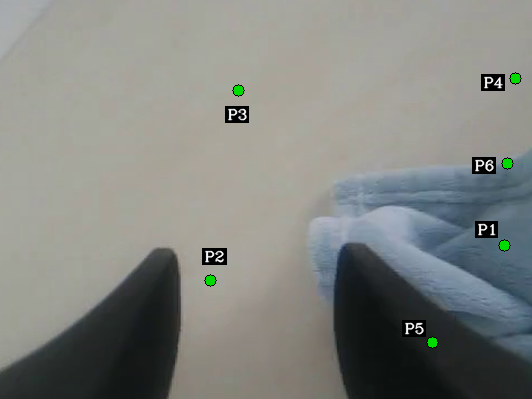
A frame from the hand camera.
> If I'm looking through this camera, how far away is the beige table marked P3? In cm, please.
Maybe 43.6 cm.
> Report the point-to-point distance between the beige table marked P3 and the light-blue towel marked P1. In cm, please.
Around 24.4 cm.
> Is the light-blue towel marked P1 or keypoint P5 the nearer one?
Keypoint P5 is closer.
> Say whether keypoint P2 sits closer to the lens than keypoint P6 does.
no
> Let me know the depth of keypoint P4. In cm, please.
About 31.5 cm.
